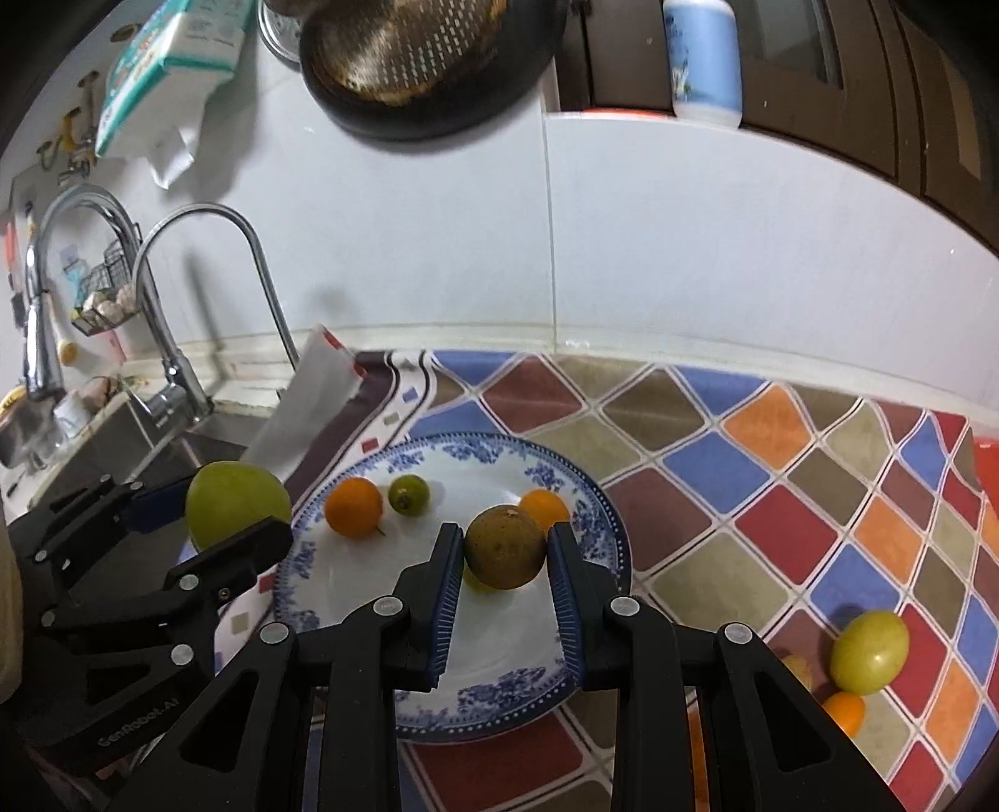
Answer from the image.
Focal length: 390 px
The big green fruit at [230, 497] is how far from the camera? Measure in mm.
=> 120 millimeters
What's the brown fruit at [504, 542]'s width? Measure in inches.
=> 1.0 inches
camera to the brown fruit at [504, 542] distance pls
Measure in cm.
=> 11.2 centimeters
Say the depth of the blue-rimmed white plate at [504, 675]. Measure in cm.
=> 16.1 centimeters
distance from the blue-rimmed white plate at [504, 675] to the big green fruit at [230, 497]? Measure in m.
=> 0.147 meters
